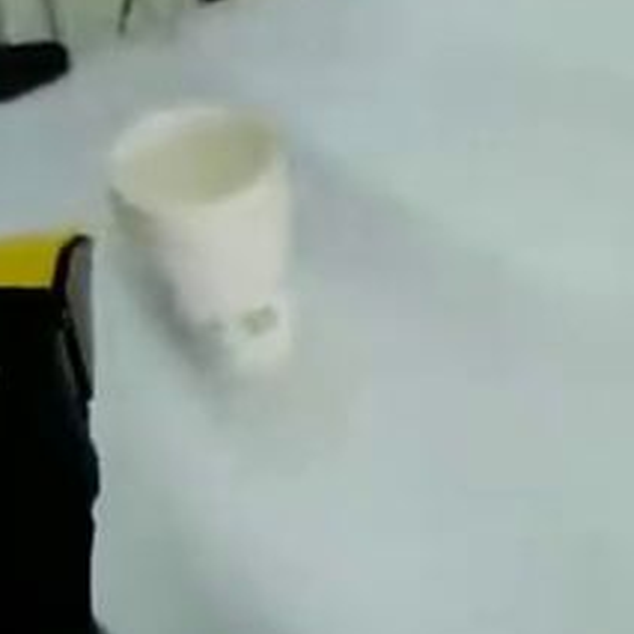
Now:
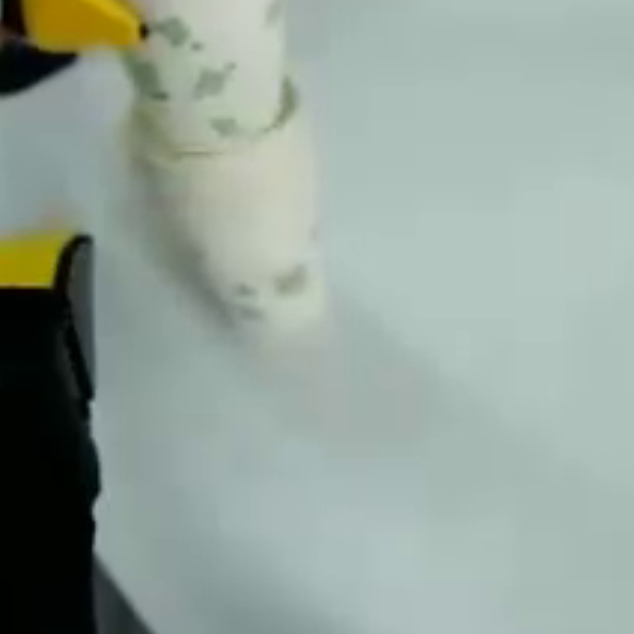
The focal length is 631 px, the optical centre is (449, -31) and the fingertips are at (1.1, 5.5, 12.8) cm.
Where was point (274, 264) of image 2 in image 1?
[244, 303]
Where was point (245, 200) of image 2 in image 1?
[220, 245]
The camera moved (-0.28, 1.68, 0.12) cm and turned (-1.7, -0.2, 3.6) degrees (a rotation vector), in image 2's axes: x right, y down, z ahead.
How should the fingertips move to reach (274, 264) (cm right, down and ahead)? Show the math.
In image 1: (244, 303)
Lens distortion: too large to triangulate
Estimated depth ≈ 22.5 cm
Right of the camera ≈ -7.0 cm
Down from the camera ≈ 11.8 cm
From the fingertips = (right, down, depth) - fingertips = (-7.0, 11.8, 22.5) - (1.1, 5.5, 12.8) = (-8.1, 6.3, 9.7) cm
Would closing now pinch that exact spot? no
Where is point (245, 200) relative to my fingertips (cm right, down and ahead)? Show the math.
In image 1: (220, 245)
Lens distortion: too large to triangulate
Estimated depth ≈ 20.8 cm
Right of the camera ≈ -7.3 cm
Down from the camera ≈ 8.3 cm
From the fingertips = (right, down, depth) - fingertips = (-7.3, 8.3, 20.8) - (1.1, 5.5, 12.8) = (-8.4, 2.8, 8.0) cm
Would closing now pinch that exact spot? no
